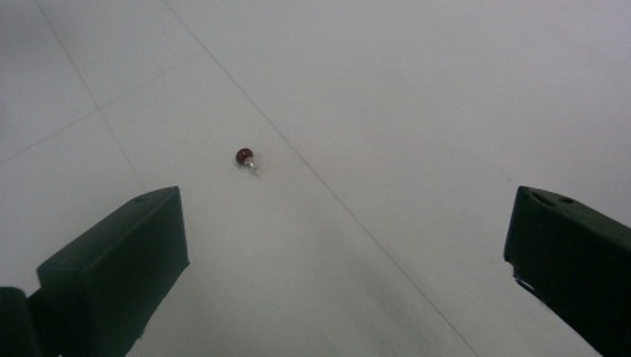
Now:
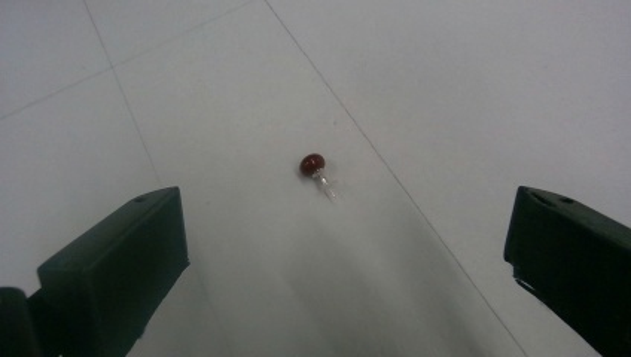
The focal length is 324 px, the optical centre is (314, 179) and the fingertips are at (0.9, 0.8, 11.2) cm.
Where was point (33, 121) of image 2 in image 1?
[42, 153]
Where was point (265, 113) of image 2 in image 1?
[211, 127]
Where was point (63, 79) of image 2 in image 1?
[62, 121]
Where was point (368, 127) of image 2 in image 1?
[282, 128]
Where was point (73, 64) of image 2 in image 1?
[69, 110]
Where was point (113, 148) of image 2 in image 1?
[105, 164]
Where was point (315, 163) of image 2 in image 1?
[245, 154]
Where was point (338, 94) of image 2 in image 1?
[261, 109]
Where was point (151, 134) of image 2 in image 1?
[132, 152]
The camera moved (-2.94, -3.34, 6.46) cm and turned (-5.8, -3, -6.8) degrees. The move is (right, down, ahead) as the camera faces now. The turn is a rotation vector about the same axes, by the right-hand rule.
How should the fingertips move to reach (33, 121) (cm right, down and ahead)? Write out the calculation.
Same point in image 1: (42, 153)
Lens distortion: small
With the camera's turn undone = (42, 153) rotated by (5.8, 3, 6.8) degrees = (72, 91)
Parallax in x = 72 − 33 = 39 px
Pixels from centre = 72 − 314 = -242 px
Depth = (focal length × move right − pixels from centre × move ahead) / parallax = (324 × (-2.94) − (-242) × 6.46) / 39 = (-952.56 − (-1563.32)) / 39 = 610.76 / 39 = 15.7 cm
Right of the camera ≈ -13.8 cm
Down from the camera ≈ -2.8 cm
Offset = (right, down, depth) − fingertips = (-13.8, -2.8, 15.7) − (0.9, 0.8, 11.2) = (-14.7, -3.6, 4.5) cm
Between the fingers? no
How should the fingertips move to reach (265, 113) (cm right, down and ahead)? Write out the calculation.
Same point in image 1: (211, 127)
Lens distortion: small
With the camera's turn undone = (211, 127) rotated by (5.8, 3, 6.8) degrees = (236, 83)
Parallax in y = 83 − 113 = -30 px
Pixels from centre = 83 − 179 = -96 px
Depth = (focal length × move down − pixels from centre × move ahead) / parallax = (324 × (-3.34) − (-96) × 6.46) / (-30) = (-1082.16 − (-620.16)) / (-30) = -462 / (-30) = 15.4 cm
Right of the camera = (x − centre x) × depth / focal length = (265 − 314) × 15.4 / 324 = -2.3 cm
Down from the camera = (y − centre y) × depth / focal length = (113 − 179) × 15.4 / 324 = -3.1 cm
Offset = (right, down, depth) − fingertips = (-2.3, -3.1, 15.4) − (0.9, 0.8, 11.2) = (-3.2, -3.9, 4.2) cm
Between the fingers? no
